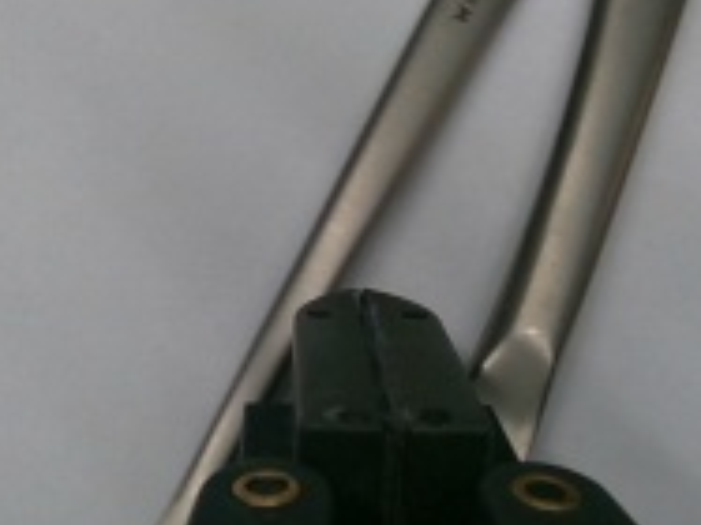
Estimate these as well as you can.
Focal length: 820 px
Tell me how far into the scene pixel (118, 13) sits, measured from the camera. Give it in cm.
about 13.2cm

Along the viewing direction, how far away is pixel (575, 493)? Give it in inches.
about 2.7in

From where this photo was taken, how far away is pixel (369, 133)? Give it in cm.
about 12.6cm

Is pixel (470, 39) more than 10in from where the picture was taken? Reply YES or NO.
NO

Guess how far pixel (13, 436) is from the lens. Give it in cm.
about 10.3cm

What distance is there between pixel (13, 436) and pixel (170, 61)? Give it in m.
about 0.063m

